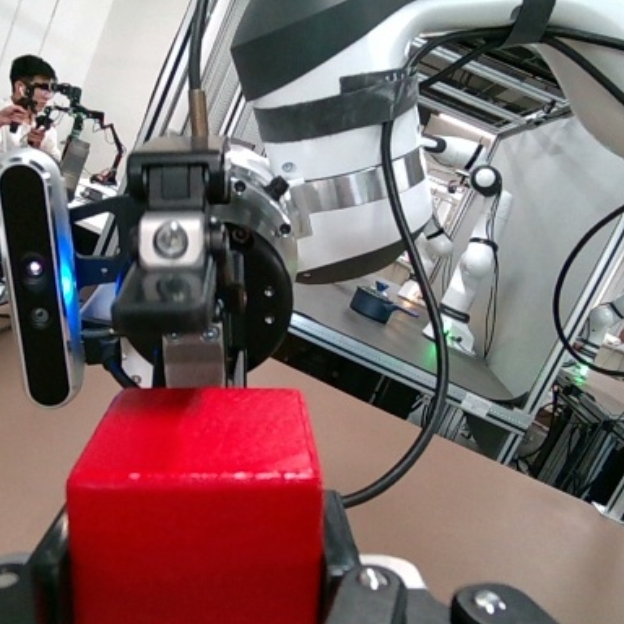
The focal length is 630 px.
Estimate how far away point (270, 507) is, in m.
0.113
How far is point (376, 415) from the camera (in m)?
1.294
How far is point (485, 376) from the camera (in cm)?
224.5
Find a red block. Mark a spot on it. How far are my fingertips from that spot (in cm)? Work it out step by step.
Where the fingertips would meet: pixel (204, 523), depth ≈ 16.4 cm
Red block: pixel (194, 489), depth ≈ 11.2 cm
Forward = object depth - fingertip depth = 11.2 - 16.4 = -5.2 cm
Right of the fingertips ≈ 0.1 cm
Down from the fingertips ≈ -2.6 cm
Total distance = √(forward² + right² + down²) = √((-5.2)² + 0.1² + (-2.6)²) = 5.8 cm
